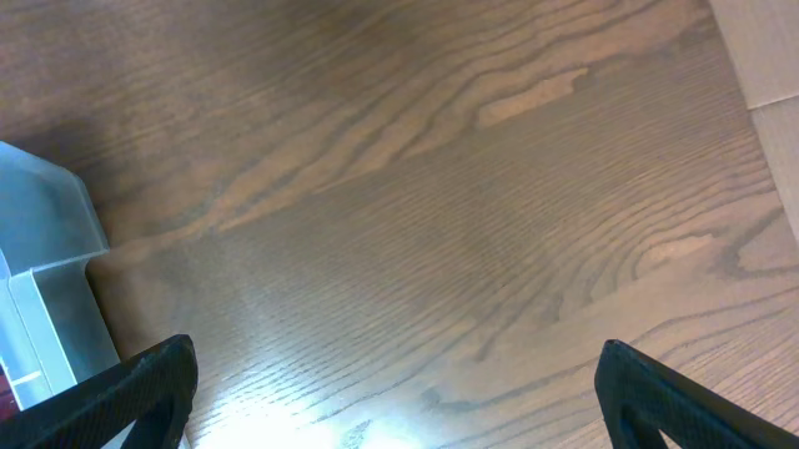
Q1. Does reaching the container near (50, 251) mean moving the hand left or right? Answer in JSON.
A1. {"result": "left"}

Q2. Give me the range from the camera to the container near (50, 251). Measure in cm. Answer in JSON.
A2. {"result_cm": 21.3}

